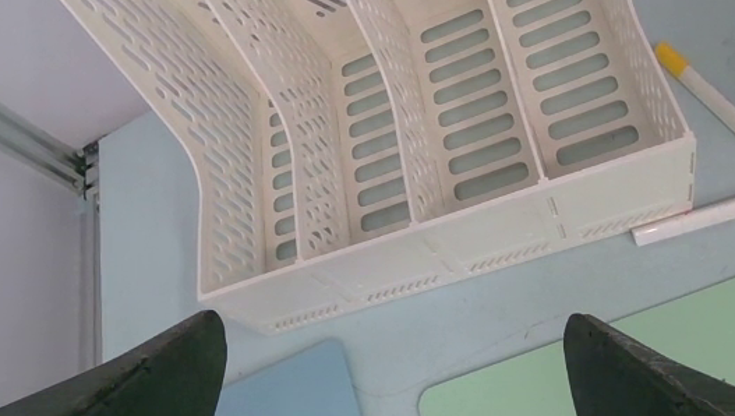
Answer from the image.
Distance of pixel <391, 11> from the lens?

50.2 cm

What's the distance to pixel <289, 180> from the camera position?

54.2 cm

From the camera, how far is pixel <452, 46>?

52.5 cm

